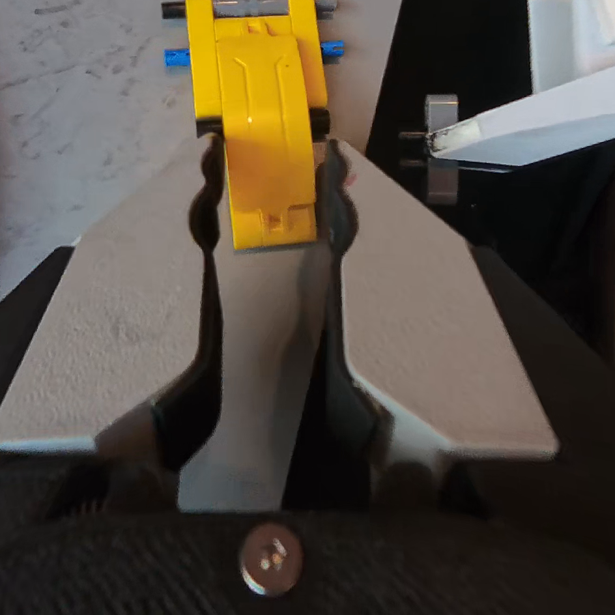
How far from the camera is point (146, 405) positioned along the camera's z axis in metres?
0.071

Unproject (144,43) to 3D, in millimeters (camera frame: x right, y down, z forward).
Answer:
(-51, -82, 147)

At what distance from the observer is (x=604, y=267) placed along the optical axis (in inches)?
10.73

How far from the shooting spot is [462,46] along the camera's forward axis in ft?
0.547

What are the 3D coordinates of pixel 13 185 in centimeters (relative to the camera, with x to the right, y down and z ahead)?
(-8.5, -3.5, 14.2)

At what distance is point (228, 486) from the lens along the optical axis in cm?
15.3

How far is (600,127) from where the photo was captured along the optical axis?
4.83 inches

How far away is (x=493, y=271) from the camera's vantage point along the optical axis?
3.60 inches

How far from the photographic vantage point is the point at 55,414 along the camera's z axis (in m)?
0.069

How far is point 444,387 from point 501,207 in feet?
0.713

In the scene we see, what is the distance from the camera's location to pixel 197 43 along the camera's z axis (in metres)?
0.139

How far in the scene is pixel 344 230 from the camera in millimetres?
102

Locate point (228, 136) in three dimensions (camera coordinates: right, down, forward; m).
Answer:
(-0.021, -0.047, 0.135)
